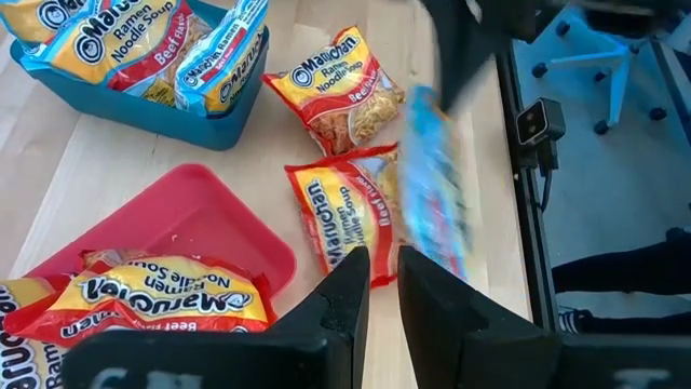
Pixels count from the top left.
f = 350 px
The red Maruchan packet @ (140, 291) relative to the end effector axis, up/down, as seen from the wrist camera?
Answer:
2.5in down
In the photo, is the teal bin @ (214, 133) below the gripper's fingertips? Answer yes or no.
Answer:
no
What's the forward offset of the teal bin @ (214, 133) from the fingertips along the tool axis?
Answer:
8.8in
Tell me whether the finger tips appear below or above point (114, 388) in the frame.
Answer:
above
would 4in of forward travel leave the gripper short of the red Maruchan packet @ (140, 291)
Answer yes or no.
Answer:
no
